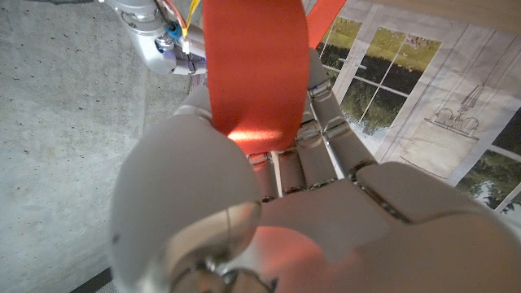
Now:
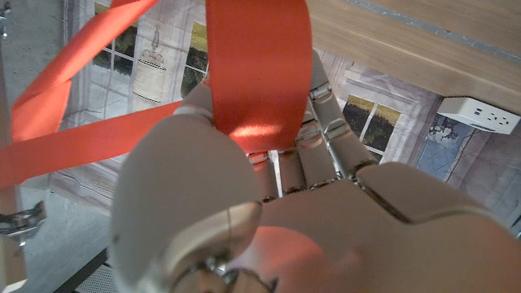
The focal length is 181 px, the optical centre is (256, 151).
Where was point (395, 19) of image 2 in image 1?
out of view
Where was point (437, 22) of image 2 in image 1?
out of view
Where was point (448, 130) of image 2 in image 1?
out of view
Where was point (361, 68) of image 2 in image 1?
out of view
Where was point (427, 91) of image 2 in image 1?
out of view
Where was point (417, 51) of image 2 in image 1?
out of view
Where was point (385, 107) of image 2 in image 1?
out of view
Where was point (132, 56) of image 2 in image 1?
hidden
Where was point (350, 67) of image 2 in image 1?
out of view
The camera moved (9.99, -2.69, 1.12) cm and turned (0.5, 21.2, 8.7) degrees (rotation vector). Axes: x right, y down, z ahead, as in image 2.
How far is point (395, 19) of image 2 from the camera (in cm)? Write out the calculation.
Same point in image 1: out of view, so can't triangulate
Estimated depth ≈ 29.5 cm
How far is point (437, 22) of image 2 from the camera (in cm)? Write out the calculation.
Same point in image 1: out of view, so can't triangulate
Estimated depth ≈ 26.7 cm
